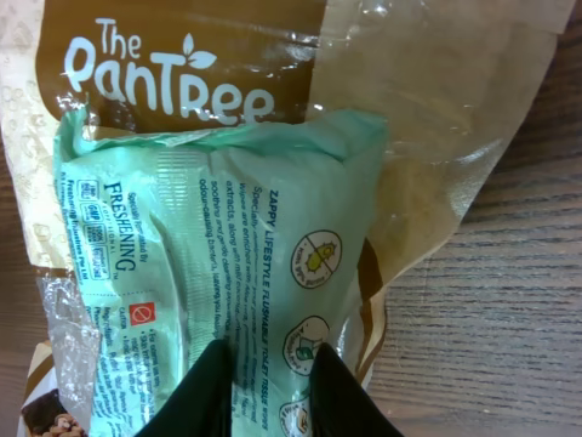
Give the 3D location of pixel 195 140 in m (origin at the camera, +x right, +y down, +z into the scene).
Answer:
(-0.019, -0.016, 0.080)

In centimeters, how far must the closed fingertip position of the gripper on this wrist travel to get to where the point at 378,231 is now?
4.0

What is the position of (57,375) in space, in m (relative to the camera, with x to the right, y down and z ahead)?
(-0.078, 0.053, 0.129)

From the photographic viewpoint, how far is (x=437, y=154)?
9.4 centimetres

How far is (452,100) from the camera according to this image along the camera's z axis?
0.291ft

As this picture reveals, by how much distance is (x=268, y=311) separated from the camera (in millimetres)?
84

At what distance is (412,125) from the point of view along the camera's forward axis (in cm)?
9.1

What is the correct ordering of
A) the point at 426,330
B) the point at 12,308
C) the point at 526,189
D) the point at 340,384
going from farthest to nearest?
the point at 12,308
the point at 426,330
the point at 526,189
the point at 340,384

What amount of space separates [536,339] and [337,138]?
79 mm

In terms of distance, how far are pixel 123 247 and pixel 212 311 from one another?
0.025 metres

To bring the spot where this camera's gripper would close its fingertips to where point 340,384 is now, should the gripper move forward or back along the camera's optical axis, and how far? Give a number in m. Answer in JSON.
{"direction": "back", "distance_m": 0.024}

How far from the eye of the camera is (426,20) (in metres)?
0.082

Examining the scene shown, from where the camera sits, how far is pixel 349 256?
8.8cm

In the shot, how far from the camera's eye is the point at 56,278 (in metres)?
0.115

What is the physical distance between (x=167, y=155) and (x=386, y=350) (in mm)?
95

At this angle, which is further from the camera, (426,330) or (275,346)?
(426,330)

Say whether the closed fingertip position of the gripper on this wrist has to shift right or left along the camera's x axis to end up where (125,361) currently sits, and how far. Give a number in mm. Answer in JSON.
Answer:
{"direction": "left", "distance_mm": 39}

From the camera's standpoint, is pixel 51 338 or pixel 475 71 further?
pixel 51 338

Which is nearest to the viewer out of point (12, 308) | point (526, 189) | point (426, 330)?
point (526, 189)

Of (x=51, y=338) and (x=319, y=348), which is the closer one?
(x=319, y=348)

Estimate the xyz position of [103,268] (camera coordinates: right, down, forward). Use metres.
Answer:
(-0.043, 0.012, 0.089)

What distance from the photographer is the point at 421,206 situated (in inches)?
3.90

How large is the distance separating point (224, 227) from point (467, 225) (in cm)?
6.3

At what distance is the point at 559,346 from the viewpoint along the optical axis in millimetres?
106

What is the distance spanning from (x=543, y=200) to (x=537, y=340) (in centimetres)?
4.1

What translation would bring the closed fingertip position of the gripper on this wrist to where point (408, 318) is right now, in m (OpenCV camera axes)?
(0.039, -0.004, 0.027)

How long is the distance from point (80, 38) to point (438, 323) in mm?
123
